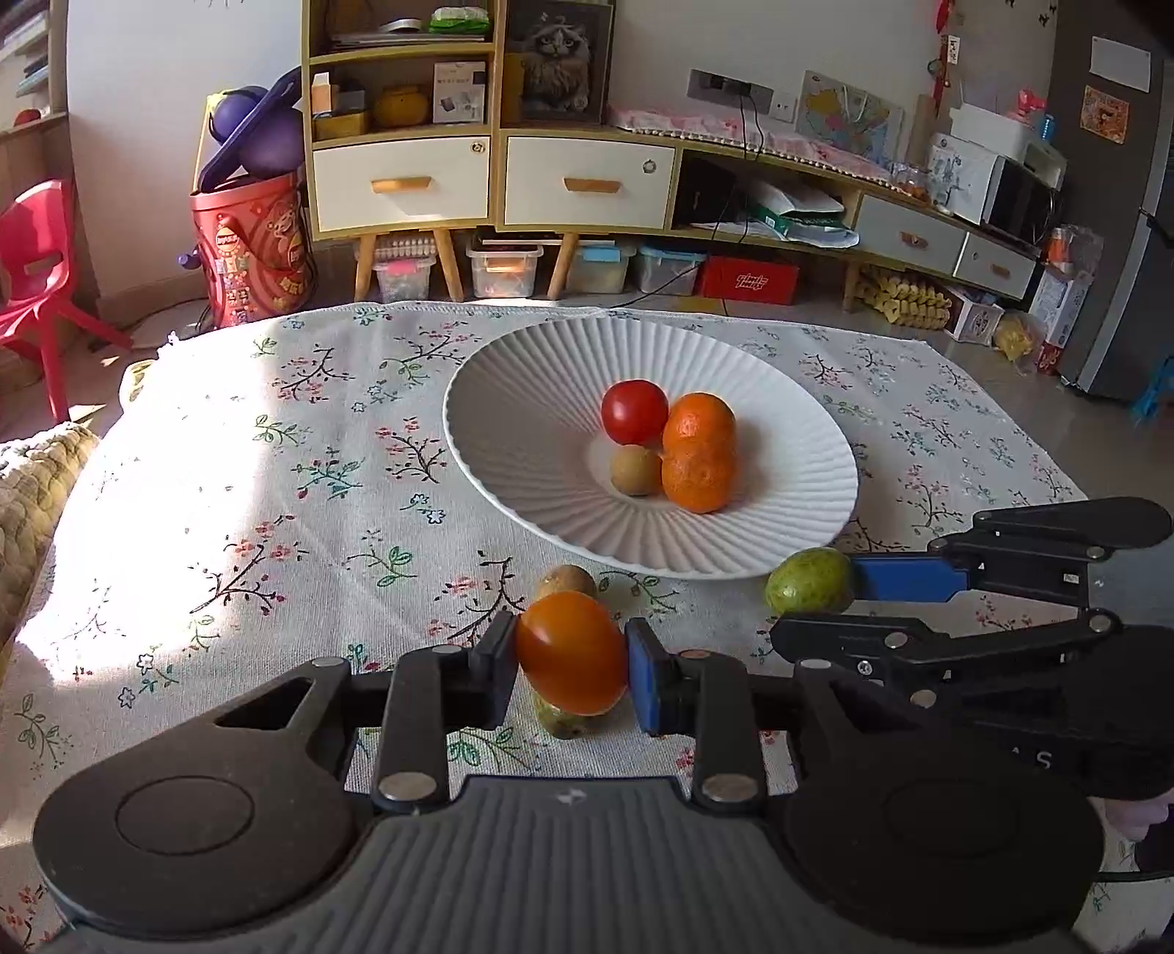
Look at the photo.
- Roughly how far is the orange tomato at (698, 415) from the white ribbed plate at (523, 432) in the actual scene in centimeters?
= 8.9
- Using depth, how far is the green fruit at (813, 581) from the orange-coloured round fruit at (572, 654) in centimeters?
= 8.7
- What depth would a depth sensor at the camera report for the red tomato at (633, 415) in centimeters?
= 28.4
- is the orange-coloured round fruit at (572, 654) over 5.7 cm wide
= no
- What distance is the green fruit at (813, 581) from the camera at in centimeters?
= 16.7
